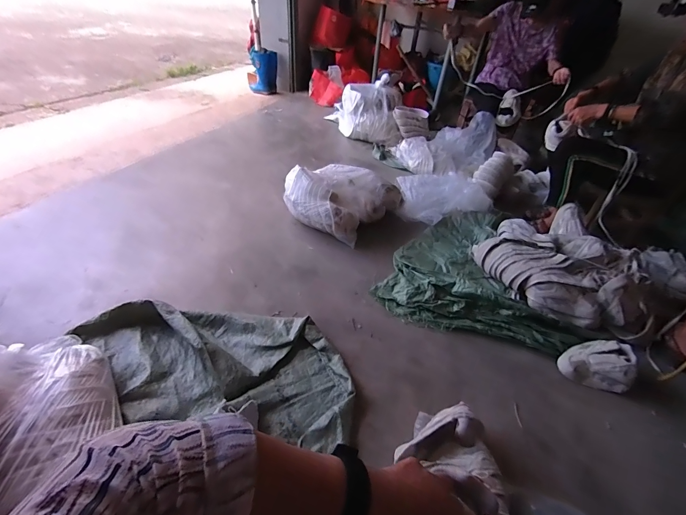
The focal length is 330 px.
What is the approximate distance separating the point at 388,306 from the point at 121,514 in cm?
105.3

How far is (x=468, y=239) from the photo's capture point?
1.52 meters

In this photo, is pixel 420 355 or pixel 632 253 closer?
pixel 420 355

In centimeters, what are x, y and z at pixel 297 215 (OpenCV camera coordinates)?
(-19.6, -18.3, 143.7)

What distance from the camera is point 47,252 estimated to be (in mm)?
1250

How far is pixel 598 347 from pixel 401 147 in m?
1.56

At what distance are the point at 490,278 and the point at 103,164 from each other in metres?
2.17

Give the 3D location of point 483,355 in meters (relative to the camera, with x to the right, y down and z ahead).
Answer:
(0.473, 0.328, 1.077)

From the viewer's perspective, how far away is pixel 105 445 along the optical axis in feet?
0.72

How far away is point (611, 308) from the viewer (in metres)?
1.18

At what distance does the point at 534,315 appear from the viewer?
1.20m

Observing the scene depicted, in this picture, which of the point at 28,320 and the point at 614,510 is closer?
the point at 614,510

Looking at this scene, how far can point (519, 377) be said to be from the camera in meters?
1.02

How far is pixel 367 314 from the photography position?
3.815 feet

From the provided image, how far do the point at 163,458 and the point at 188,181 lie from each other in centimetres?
173.1

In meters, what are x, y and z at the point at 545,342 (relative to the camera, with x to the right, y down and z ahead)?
(0.712, 0.298, 1.125)

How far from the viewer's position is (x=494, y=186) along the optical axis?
5.825ft

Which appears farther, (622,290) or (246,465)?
(622,290)

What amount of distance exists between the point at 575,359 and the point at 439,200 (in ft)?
2.88

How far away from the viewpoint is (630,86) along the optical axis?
1.47 m

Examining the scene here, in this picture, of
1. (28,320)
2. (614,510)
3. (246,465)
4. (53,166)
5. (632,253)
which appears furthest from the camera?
(53,166)

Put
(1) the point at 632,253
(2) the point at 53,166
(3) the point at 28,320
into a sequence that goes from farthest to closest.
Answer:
1. (2) the point at 53,166
2. (1) the point at 632,253
3. (3) the point at 28,320

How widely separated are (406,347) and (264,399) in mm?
482
